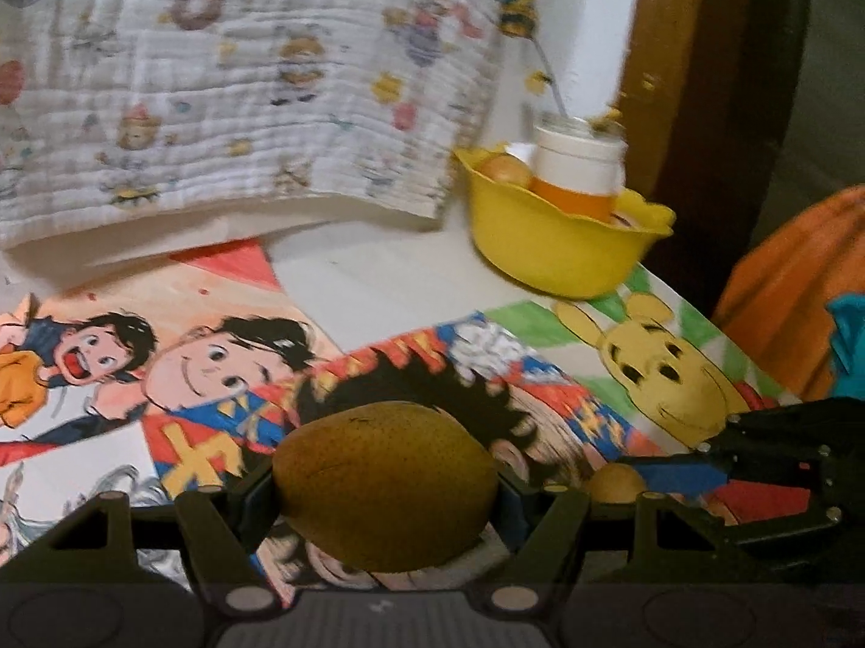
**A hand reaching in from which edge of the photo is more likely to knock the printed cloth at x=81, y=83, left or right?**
left

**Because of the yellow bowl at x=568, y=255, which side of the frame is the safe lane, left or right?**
left

